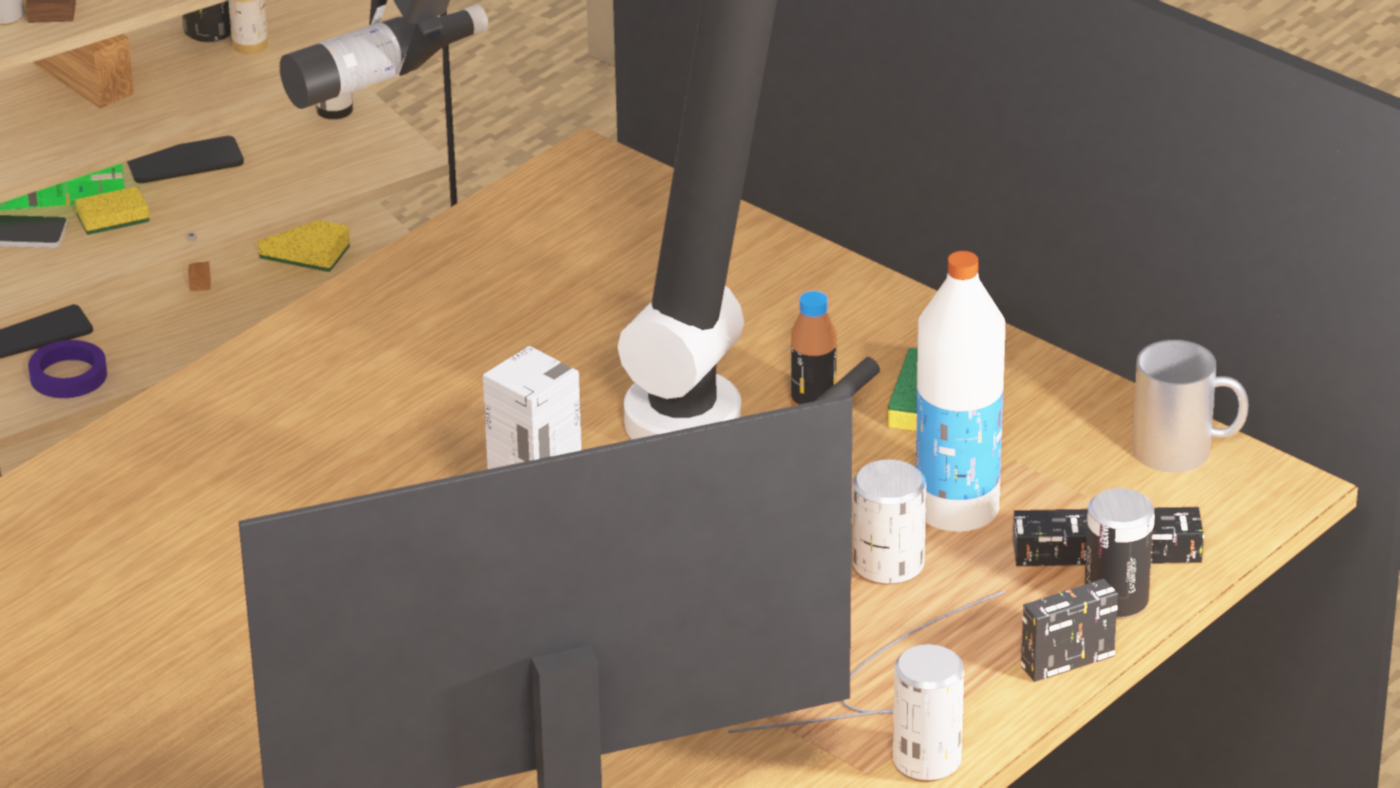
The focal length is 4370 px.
the surface at (355, 581) distance from lens: 3.83 metres
the can near (927, 712) observed depth: 4.17 metres
depth at the mug near (1178, 406): 4.58 metres
depth to the bottle near (364, 57): 4.59 metres
